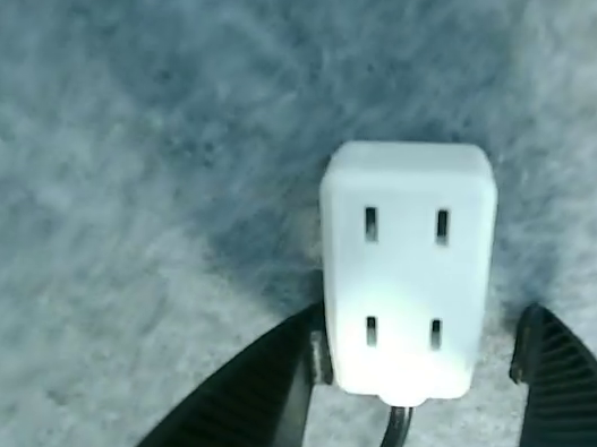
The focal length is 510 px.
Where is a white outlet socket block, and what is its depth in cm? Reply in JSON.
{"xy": [408, 207], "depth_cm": 9.3}
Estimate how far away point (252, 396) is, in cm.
9.4
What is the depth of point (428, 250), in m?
0.10
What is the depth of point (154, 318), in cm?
12.3
